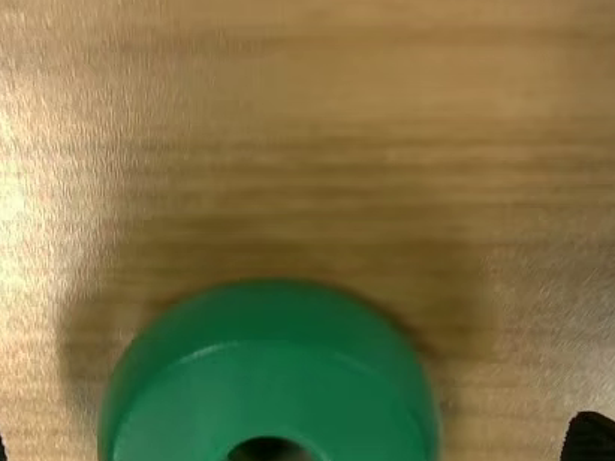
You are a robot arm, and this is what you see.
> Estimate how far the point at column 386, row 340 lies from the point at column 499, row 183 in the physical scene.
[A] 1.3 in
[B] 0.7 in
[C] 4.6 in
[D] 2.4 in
A
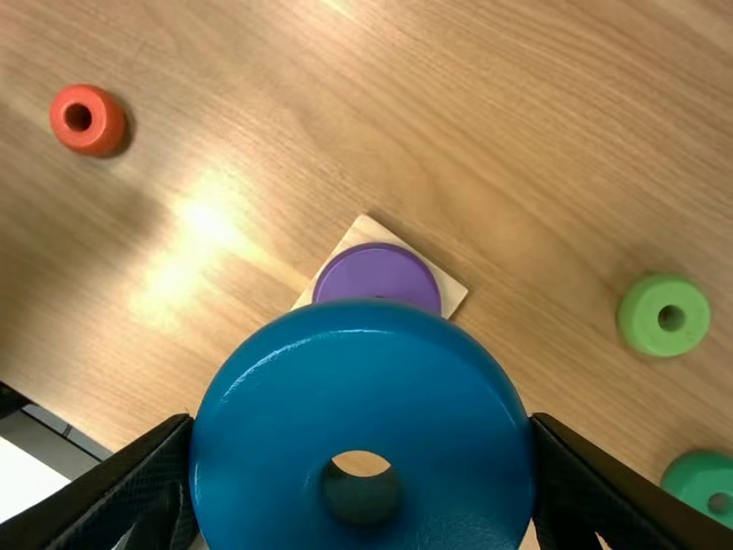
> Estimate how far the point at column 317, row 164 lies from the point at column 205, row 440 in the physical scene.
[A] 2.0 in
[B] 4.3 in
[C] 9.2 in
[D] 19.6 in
C
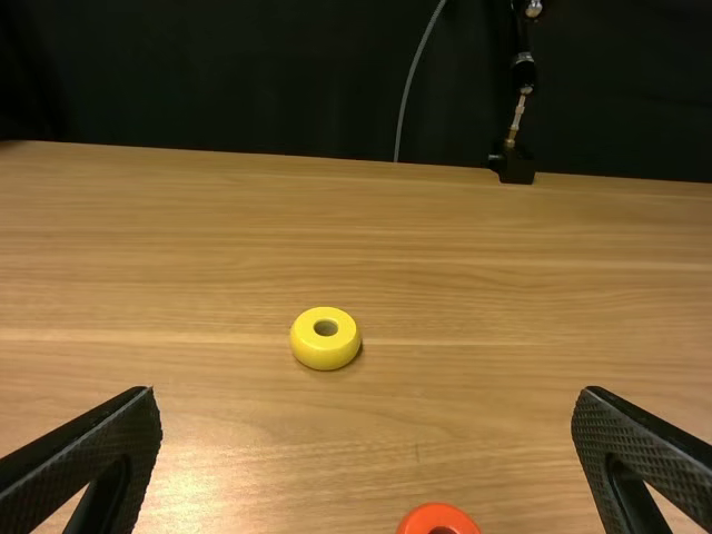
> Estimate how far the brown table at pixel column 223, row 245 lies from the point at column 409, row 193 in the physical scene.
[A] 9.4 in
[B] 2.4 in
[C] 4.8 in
A
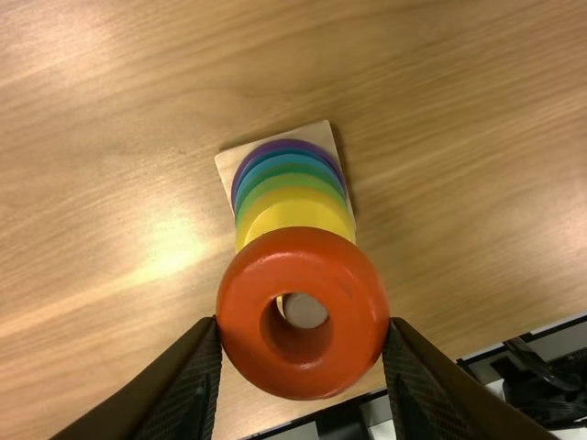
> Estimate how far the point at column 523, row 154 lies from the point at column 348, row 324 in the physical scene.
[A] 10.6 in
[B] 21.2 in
A
